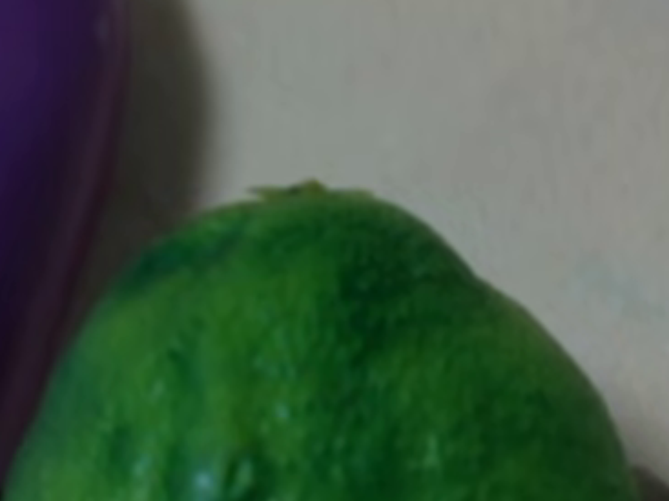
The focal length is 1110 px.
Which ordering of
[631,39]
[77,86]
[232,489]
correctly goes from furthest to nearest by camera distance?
[631,39] → [77,86] → [232,489]

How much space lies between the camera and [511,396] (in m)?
0.088

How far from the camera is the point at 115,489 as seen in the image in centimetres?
8.1

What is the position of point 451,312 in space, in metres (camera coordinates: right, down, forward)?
(0.009, 0.005, 0.090)

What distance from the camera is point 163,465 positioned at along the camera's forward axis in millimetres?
80

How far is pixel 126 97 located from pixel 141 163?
0.037ft

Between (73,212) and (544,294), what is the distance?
7.1cm

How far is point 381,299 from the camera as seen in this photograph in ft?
0.286

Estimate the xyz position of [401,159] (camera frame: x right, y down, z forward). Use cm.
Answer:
(1.0, -1.4, 17.5)

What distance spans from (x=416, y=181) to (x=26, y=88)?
0.202ft

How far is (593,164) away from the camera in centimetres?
17.1

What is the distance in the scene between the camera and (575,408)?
9.3 centimetres

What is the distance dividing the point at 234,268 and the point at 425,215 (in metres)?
0.088

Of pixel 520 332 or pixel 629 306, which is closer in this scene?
pixel 520 332

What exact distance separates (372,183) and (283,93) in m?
0.021

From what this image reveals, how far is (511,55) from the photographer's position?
0.175 meters

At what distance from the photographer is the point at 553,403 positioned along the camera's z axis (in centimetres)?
9.1

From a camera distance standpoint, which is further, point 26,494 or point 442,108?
point 442,108

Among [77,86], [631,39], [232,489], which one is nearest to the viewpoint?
[232,489]

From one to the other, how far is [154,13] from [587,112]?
0.233ft

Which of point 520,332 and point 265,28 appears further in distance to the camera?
point 265,28

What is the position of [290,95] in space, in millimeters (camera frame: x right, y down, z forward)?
(-7, -25, 178)

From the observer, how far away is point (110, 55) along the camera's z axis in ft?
0.514
